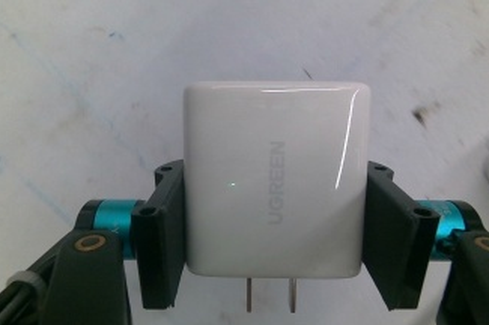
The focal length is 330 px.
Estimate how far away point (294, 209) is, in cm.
8.9
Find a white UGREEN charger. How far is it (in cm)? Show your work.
Location: (274, 176)
Endpoints: (276, 83), (276, 277)
Size in the image = 277 - 83 = 194 px
True size ≈ 5.4 cm
Distance = focal length × true size / size in the image = 330 × 5.4 / 194 = 9.2 cm
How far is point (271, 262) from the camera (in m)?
0.09
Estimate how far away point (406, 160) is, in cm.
16.0
